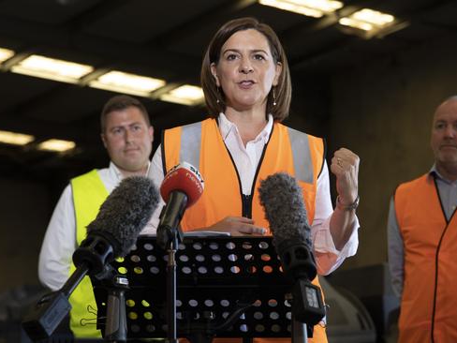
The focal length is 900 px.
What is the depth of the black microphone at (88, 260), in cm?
186.9
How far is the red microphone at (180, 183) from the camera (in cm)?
190.6
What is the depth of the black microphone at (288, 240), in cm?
185.1
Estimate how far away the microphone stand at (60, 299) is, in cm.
172.9
